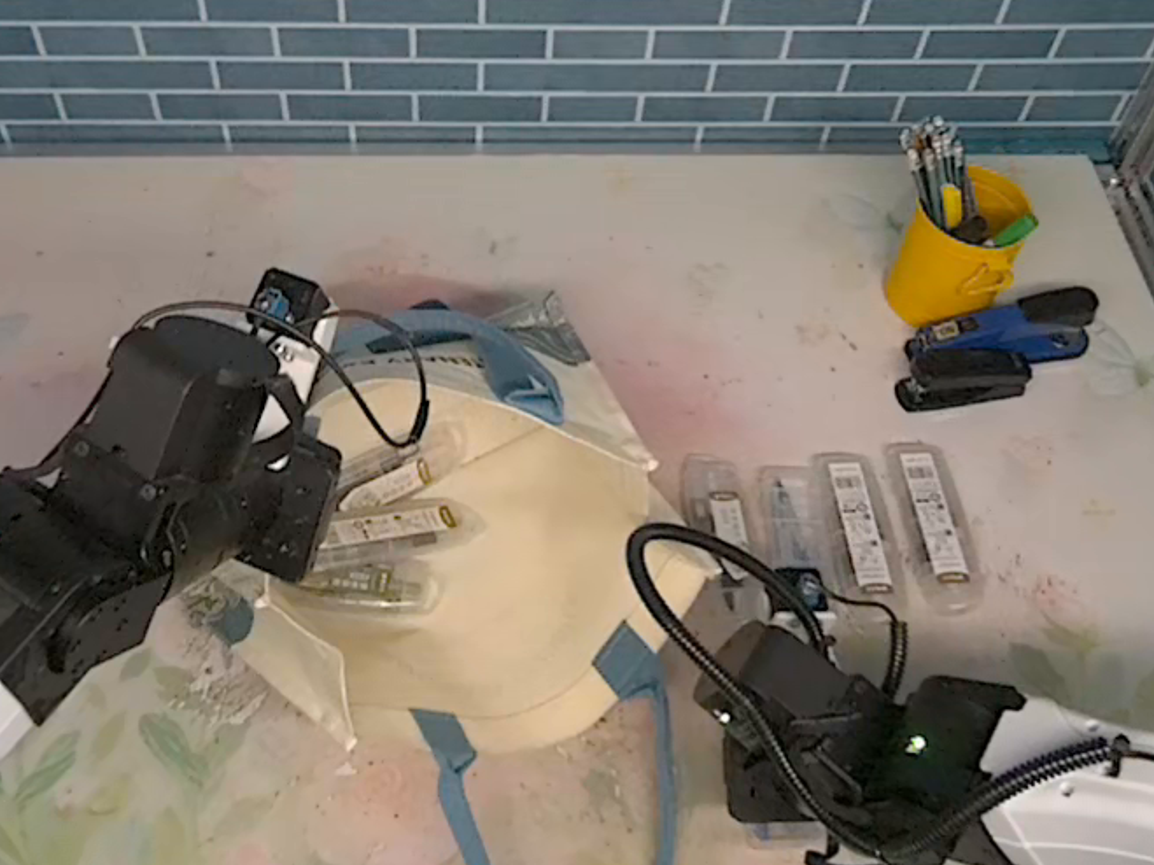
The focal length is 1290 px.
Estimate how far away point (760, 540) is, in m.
0.973
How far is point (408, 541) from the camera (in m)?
0.935
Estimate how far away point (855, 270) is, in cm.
116.0
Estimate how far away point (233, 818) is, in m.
0.849
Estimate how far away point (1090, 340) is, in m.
1.103
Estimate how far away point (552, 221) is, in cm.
120.2
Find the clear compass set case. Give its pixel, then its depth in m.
(713, 491), 0.993 m
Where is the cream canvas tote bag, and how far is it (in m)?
(569, 596), 0.923 m
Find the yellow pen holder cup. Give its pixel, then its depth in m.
(937, 277), 1.046 m
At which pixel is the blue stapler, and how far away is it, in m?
(1056, 319), 1.076 m
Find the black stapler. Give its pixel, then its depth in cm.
(939, 375), 103.5 cm
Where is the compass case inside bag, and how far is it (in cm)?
(354, 531), 93.3 cm
